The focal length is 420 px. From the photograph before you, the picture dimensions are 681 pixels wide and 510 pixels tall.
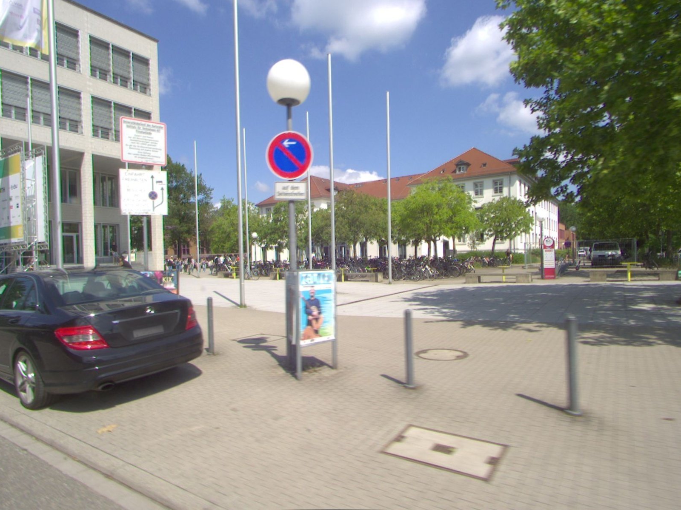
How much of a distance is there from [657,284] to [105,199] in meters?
41.7

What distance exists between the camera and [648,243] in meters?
48.3

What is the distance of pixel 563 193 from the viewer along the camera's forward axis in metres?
12.7

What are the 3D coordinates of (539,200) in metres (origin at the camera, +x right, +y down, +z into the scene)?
(5.97, -1.56, 12.68)

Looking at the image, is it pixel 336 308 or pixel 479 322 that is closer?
pixel 336 308

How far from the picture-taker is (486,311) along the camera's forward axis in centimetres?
1067

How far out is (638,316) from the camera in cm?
879

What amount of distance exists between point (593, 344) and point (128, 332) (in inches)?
253

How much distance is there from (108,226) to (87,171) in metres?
7.92

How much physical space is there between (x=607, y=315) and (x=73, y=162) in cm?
3691

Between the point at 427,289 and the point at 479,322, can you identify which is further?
the point at 427,289

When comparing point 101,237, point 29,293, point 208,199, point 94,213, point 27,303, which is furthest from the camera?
point 208,199

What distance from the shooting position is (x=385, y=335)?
311 inches

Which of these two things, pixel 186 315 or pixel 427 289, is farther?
pixel 427 289

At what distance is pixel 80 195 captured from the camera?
34.8 metres

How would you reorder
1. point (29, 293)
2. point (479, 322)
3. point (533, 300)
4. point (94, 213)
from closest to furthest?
point (29, 293), point (479, 322), point (533, 300), point (94, 213)

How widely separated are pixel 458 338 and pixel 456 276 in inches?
756

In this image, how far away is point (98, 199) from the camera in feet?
118

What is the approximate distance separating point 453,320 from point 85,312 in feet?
24.1

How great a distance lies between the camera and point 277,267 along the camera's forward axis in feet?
103

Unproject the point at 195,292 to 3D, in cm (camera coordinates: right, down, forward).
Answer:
(-661, 164, 1882)

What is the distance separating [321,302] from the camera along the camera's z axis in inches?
203

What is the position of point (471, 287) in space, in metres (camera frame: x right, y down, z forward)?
(5.67, 1.38, 18.15)
